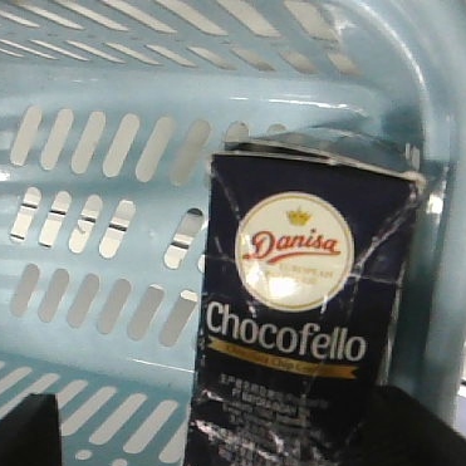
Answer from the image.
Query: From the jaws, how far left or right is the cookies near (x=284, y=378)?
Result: 1.4cm to the right
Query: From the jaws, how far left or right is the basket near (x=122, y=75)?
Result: 3.9cm to the left
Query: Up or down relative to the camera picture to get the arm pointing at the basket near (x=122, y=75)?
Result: up
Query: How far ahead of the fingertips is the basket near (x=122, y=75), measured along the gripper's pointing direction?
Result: 19.7cm
